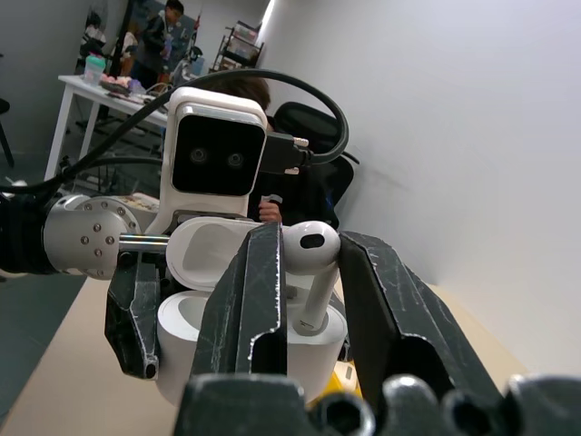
[request] Could you estimate how far point column 343, row 319 is from the camera? Report lengths in cm. Leave out the unit.
[reply] 12.2
[request] point column 43, row 381 or point column 245, row 192 nearer to camera
[reply] point column 245, row 192
[request] Estimate depth: point column 389, row 314. Report lengths in cm. Leave out the unit.
[reply] 6.3
[request] What's nearer the camera in this picture, point column 34, row 191 or point column 147, row 345?
[reply] point column 147, row 345
